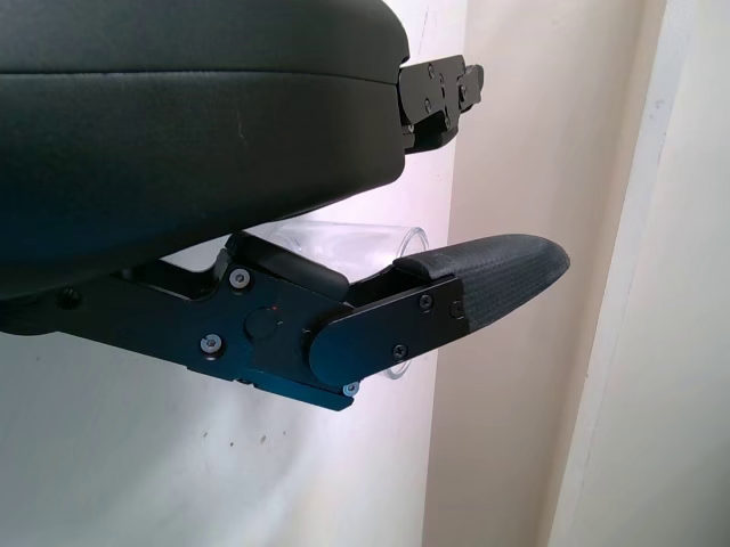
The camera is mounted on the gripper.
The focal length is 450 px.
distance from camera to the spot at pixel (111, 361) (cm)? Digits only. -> 13.1
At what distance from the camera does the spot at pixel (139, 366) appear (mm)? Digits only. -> 141
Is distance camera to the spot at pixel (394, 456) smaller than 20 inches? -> yes
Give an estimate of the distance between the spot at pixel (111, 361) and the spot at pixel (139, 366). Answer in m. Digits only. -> 0.011
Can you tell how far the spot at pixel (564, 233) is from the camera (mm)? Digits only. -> 580
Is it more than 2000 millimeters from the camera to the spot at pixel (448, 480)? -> no
